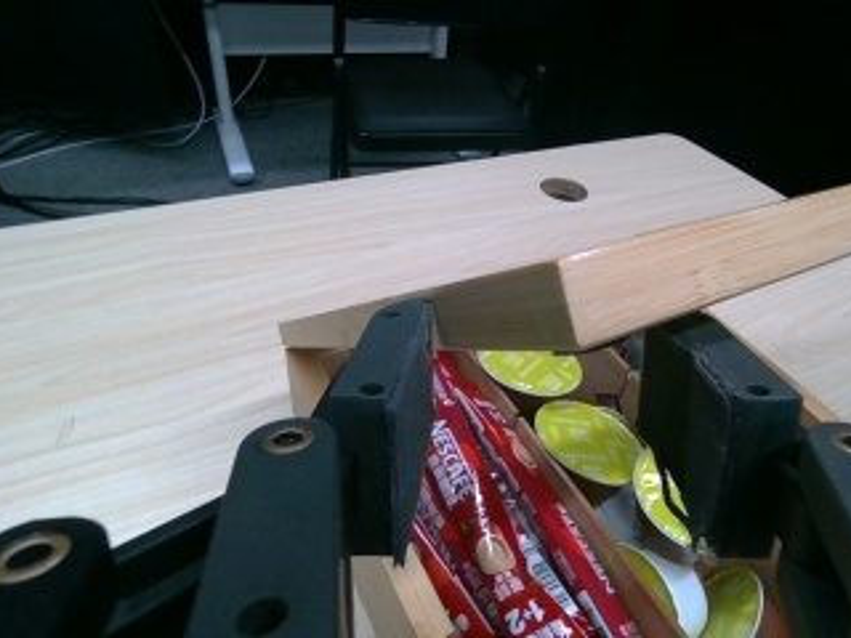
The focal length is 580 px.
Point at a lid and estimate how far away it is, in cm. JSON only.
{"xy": [753, 251], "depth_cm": 9.0}
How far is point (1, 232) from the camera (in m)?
0.421
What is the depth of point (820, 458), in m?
0.062
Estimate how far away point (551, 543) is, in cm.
22.1
